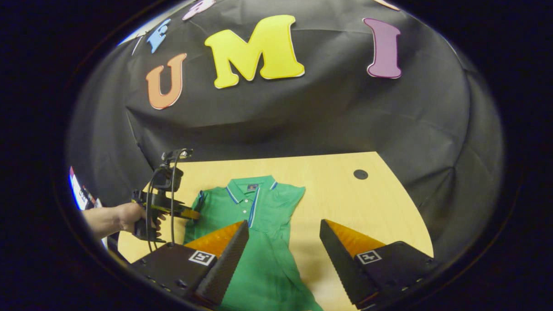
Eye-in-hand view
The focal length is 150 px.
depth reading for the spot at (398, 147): 46.5 cm
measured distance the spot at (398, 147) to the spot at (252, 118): 63.2 cm
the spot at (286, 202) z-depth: 38.6 cm
